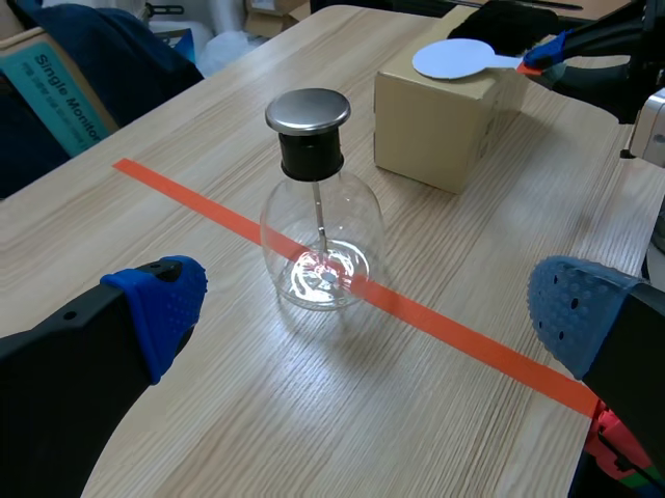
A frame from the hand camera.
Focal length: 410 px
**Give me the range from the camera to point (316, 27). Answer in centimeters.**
68.6 cm

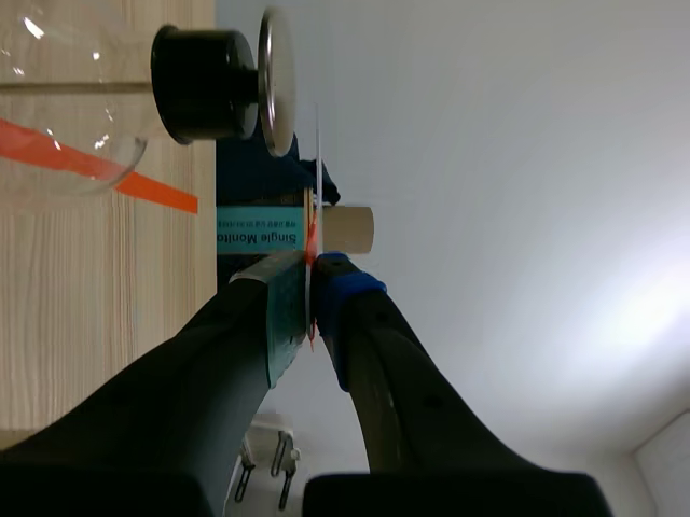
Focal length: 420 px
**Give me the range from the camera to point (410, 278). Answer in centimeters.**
135.9 cm

